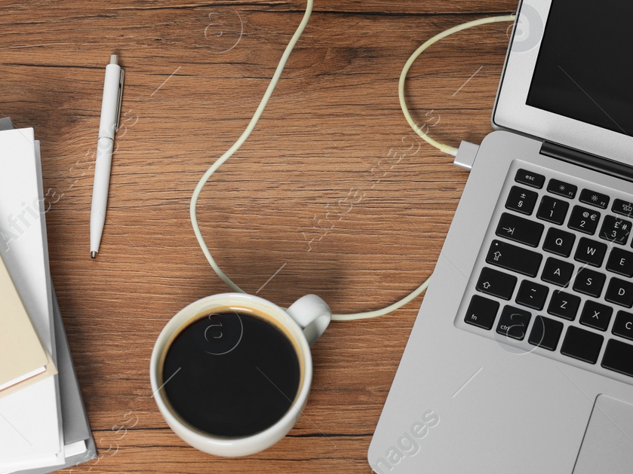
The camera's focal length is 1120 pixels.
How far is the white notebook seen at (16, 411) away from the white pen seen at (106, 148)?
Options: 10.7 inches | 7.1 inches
7.1 inches
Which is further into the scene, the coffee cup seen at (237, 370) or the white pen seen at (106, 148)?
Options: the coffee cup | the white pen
the white pen
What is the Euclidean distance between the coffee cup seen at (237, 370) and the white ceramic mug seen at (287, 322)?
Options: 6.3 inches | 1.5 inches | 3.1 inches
1.5 inches
